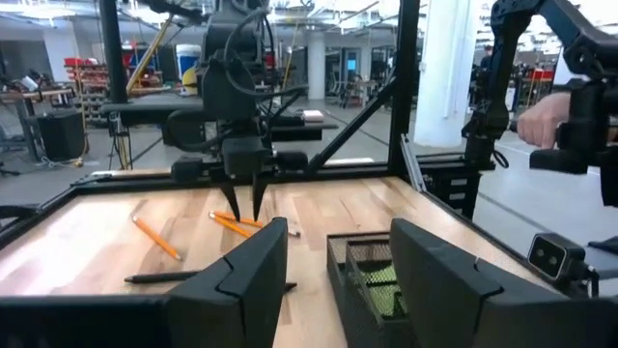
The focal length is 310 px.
The point at (446, 53) from the point at (258, 242), distance? (Unit: centimeters) Just the number.
364.7
What's the depth of the point at (258, 242) in this frame? (Unit: centimeters) Just the number.
8.4
What margin of depth does the point at (16, 213) have over the point at (417, 293)? (Unit: centimeters) Just the number.
43.4
From the camera's point of view, how much farther is the point at (330, 214) than the point at (216, 49)? (Unit: centimeters) Just the number.
23.3
